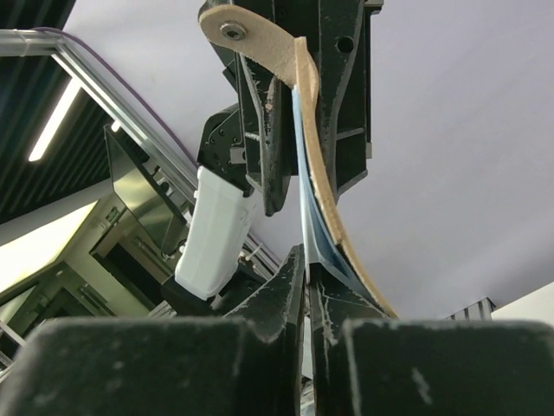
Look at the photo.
[request] what's the real distance the point at (58, 101) to the point at (347, 165)
I need it in mm. Answer in JSON.
[reply] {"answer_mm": 3304}
[request] In this picture, how far from the camera is the point at (489, 103) (mm)? Answer in JSON.
[reply] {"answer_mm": 536}
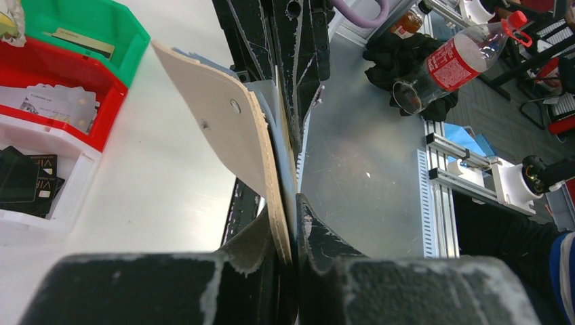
[request] what's the real distance the point at (544, 145) to the point at (510, 156)
I need it in mm. Answer in JSON.
[reply] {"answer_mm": 865}
[request] In this picture, how far from the camera is the point at (50, 286) (mm)? Answer in JSON.
[reply] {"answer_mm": 33}
